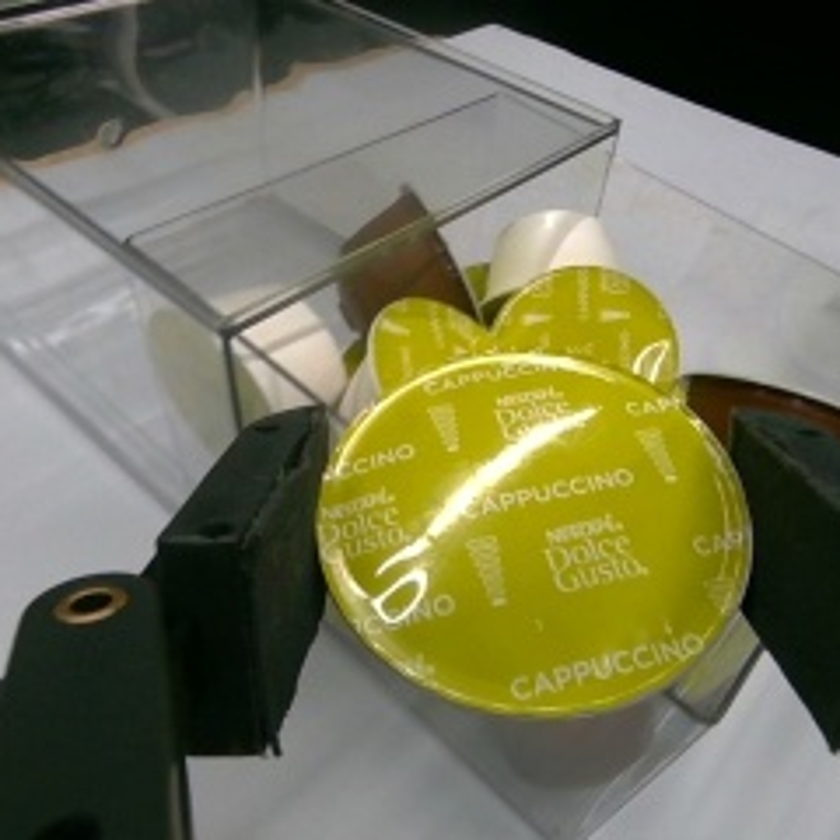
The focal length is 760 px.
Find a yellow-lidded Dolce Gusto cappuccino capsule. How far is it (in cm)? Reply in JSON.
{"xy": [537, 516], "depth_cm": 9.0}
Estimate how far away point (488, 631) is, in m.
0.09
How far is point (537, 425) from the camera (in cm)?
9.5
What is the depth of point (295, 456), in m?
0.09
